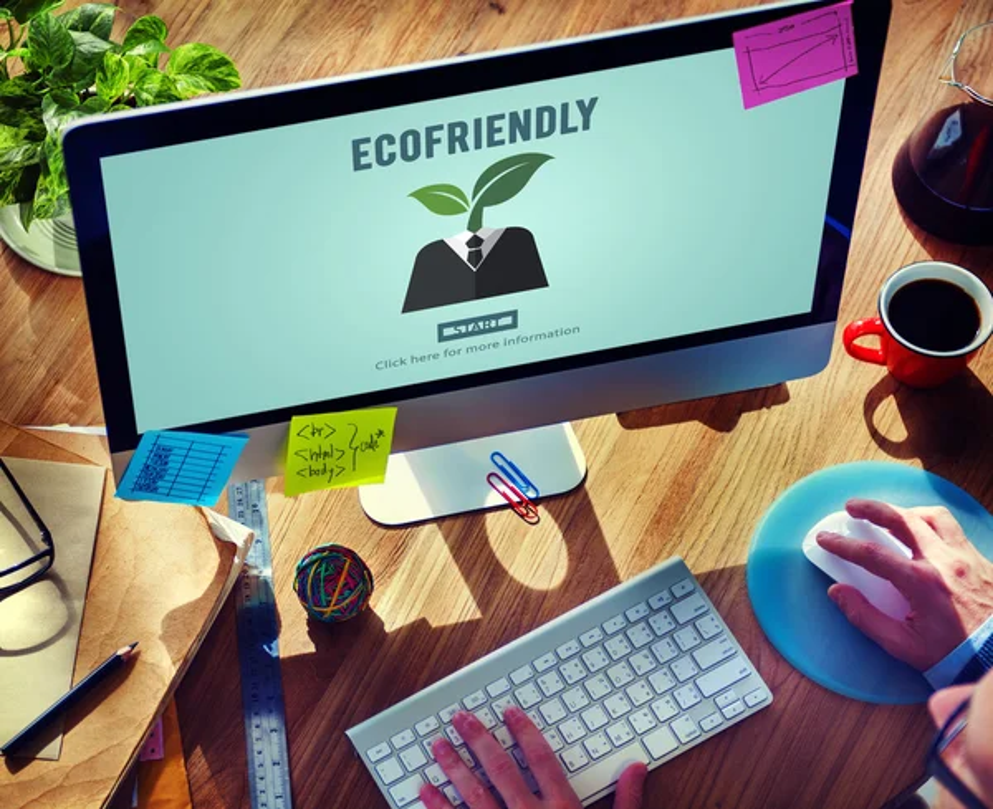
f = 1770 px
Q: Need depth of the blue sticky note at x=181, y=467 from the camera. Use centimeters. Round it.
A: 116
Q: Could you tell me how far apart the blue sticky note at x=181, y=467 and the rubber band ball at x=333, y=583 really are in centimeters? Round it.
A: 15
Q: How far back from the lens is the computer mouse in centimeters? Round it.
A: 128
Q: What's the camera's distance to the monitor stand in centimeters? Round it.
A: 132
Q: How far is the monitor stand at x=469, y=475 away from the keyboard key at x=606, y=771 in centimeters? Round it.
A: 24
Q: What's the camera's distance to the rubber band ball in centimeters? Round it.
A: 124
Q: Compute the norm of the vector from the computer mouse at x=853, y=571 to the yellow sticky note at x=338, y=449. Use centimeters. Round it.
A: 39
